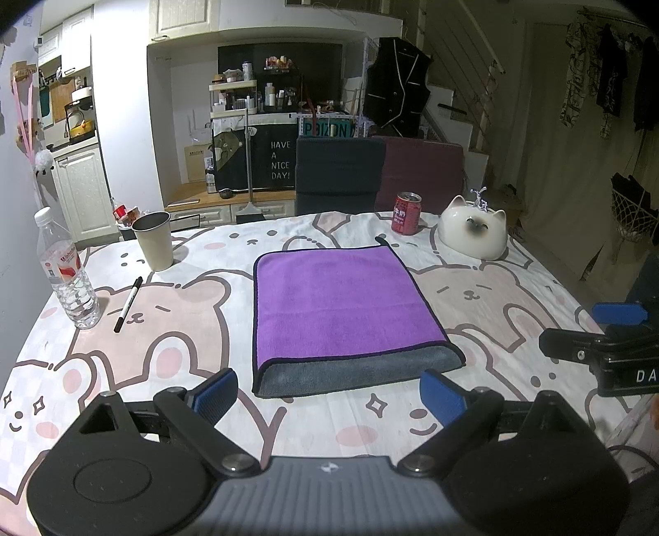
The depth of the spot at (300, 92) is 184.6 cm.
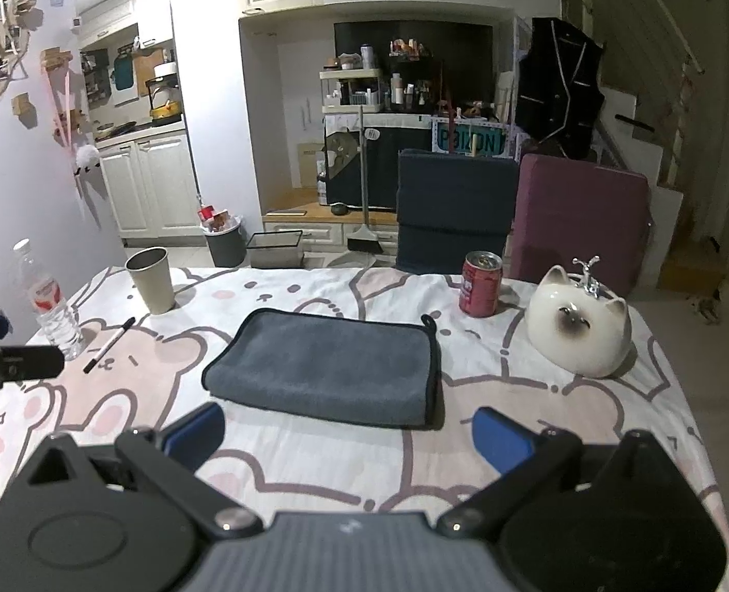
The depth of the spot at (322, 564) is 4.4 cm.
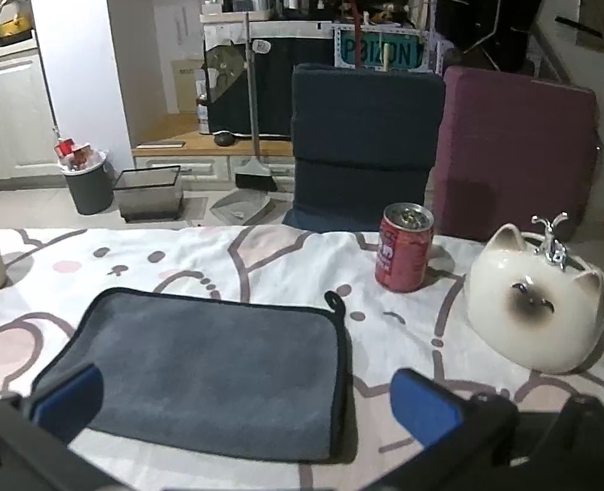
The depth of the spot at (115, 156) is 214.0 cm.
